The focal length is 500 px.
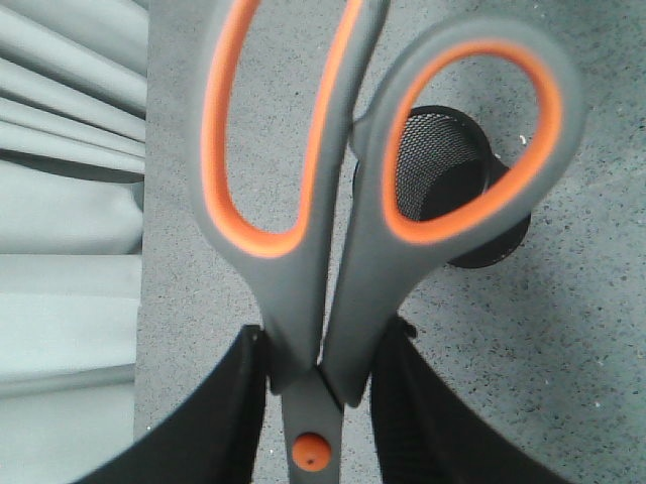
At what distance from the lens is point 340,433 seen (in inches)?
5.05

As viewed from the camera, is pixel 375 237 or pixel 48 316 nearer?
pixel 375 237

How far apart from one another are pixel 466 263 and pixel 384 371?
0.272 m

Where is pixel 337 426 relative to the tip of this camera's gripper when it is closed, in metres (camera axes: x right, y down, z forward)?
(0.004, 0.019, 0.011)

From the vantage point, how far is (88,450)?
0.489 metres

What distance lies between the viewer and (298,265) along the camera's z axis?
0.369 feet

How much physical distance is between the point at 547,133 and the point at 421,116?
0.704 feet

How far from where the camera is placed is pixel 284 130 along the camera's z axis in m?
0.508

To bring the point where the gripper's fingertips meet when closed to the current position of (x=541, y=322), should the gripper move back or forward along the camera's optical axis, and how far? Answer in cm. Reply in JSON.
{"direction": "forward", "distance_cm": 21.1}

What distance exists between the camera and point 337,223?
1.454 ft

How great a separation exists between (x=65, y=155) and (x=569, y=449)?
57.0cm

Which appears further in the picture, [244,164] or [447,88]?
[244,164]

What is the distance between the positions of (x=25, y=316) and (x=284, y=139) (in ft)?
0.972

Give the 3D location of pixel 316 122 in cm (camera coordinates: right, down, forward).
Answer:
(-0.2, -2.1, 10.3)

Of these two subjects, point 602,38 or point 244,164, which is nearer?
point 602,38

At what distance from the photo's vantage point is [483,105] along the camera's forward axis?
38.7 cm

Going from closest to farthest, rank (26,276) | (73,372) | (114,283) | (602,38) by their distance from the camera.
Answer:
1. (602,38)
2. (26,276)
3. (73,372)
4. (114,283)

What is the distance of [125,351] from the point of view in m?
0.557

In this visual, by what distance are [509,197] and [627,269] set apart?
10.16 inches

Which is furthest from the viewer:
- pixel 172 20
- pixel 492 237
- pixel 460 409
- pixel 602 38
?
pixel 172 20

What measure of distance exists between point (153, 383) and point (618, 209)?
18.08 inches

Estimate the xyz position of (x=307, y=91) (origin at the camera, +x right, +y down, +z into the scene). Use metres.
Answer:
(-0.016, -0.132, 0.501)

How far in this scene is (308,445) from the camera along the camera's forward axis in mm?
129

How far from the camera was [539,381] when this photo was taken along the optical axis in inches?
12.61

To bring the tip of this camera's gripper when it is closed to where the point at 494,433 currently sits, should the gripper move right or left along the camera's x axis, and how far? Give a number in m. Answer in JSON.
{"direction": "right", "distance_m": 0.025}

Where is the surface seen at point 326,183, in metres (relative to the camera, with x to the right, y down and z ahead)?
(0.001, -0.008, 0.104)

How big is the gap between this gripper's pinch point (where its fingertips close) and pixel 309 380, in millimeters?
9
